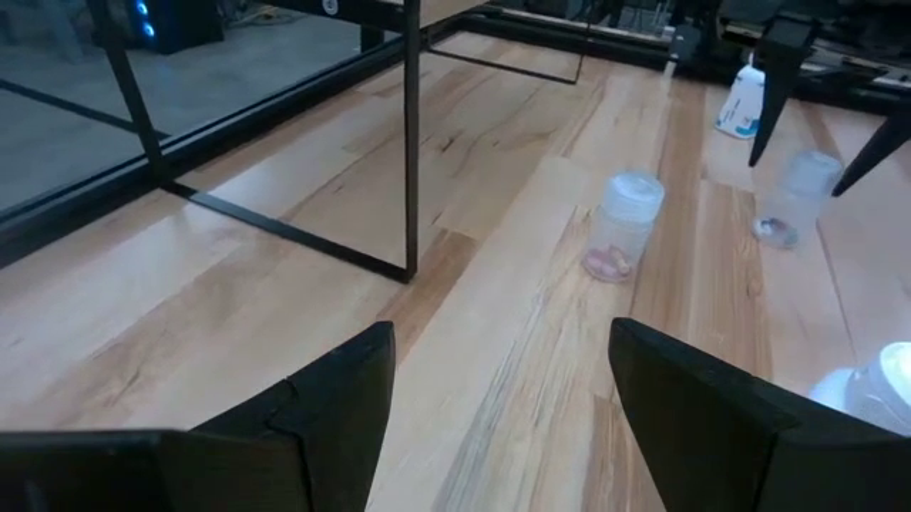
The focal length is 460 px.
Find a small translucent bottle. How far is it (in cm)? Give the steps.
Position in the image: (634, 191)
Endpoints: (601, 280), (642, 172)
Apparent size = √((642 − 601)² + (280 − 172)²) = 116 px
Physical size ≈ 6.9 cm
Depth = focal length × physical size ÷ apparent size = 460 × 6.9 ÷ 116 = 27.4 cm
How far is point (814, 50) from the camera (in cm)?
29.5
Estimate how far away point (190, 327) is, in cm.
23.5
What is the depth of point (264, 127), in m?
0.41
